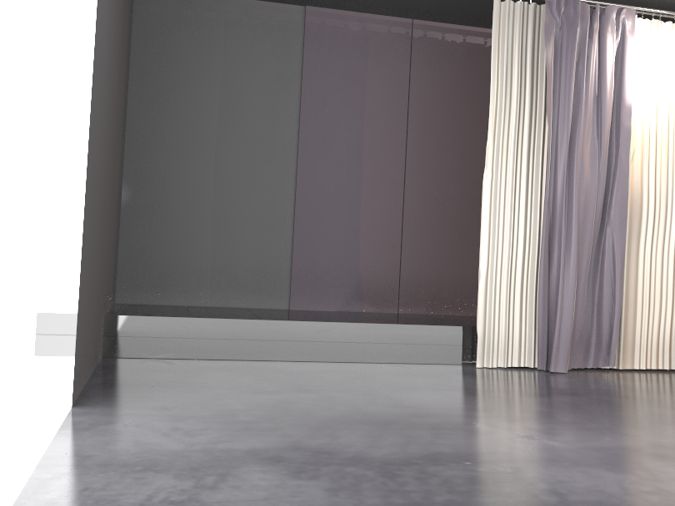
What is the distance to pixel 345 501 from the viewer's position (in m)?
2.43

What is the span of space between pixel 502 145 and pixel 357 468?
137 inches

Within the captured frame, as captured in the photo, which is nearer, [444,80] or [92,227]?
[92,227]

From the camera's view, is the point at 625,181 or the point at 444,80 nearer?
the point at 625,181

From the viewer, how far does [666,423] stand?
3963mm

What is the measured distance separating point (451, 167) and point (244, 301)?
7.39 ft

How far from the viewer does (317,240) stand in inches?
257

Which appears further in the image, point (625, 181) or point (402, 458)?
point (625, 181)

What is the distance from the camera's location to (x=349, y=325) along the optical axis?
557 centimetres

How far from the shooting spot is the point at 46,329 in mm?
5090

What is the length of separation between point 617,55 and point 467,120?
1496mm

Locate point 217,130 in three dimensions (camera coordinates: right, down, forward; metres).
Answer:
(-1.03, -1.06, 6.35)

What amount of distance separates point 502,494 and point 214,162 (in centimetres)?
441

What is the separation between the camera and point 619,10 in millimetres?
5719

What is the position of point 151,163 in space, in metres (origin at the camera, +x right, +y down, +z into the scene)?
(-1.58, -0.76, 6.23)

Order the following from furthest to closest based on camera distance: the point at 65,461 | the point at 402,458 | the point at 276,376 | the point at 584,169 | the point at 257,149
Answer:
the point at 257,149 → the point at 584,169 → the point at 276,376 → the point at 402,458 → the point at 65,461

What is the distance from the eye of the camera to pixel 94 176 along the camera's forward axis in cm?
396

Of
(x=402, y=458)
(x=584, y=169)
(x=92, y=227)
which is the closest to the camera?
(x=402, y=458)

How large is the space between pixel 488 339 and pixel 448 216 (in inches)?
59.9

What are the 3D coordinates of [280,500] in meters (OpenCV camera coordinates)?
(-0.18, 0.80, 2.41)

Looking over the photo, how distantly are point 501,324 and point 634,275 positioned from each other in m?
1.20

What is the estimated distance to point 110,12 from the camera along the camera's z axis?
4272 millimetres

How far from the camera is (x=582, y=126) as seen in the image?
5636 mm
